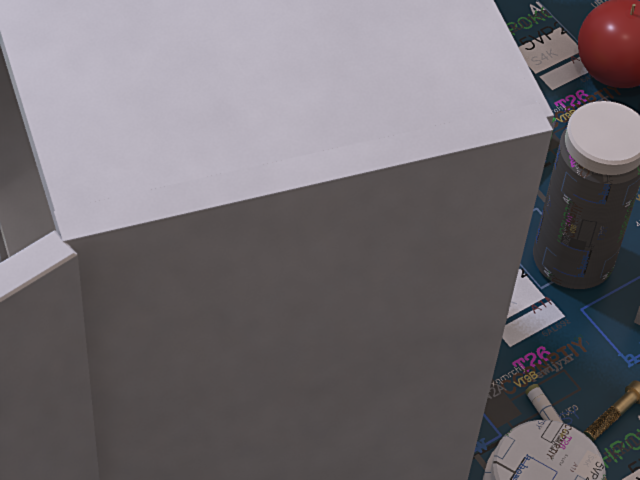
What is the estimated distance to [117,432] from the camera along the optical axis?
2.489 ft

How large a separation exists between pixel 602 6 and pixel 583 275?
9.61 inches

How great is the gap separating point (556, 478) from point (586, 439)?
0.035 m

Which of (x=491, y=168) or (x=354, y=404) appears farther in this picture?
(x=354, y=404)

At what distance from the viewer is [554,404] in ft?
4.163

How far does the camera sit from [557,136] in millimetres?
1418

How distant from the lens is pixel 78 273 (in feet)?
2.128

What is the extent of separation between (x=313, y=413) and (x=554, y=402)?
50.1 centimetres

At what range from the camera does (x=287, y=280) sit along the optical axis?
70.8 cm

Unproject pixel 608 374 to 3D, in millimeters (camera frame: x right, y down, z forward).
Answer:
(208, 97, 1286)

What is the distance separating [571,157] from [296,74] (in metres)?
0.564

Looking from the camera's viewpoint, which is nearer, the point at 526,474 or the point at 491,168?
the point at 491,168

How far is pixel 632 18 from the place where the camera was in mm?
1406

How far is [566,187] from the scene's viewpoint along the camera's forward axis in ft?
4.083

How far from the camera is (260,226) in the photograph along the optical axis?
0.673m

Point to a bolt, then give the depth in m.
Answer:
(615, 411), 1.254 m

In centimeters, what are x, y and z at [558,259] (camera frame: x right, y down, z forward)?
(17.4, 1.4, 130.3)

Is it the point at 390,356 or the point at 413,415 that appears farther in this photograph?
the point at 413,415
